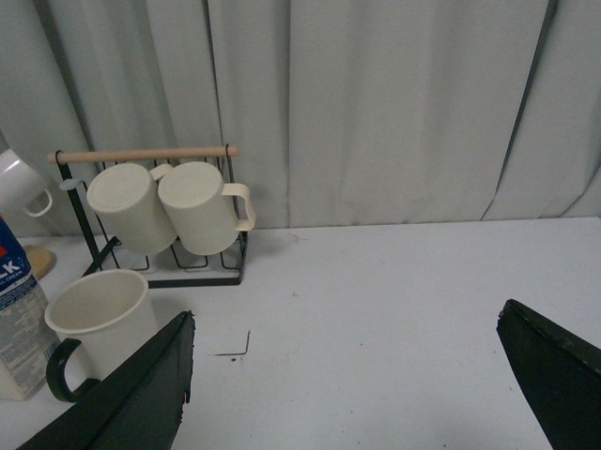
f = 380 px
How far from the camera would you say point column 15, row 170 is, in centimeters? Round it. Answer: roughly 48 centimeters
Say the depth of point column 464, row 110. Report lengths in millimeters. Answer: roughly 526 millimeters
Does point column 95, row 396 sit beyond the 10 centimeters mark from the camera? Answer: no
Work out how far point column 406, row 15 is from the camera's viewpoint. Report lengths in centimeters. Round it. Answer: roughly 46 centimeters
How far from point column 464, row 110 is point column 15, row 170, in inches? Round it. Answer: roughly 24 inches
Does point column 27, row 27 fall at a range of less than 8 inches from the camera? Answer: no
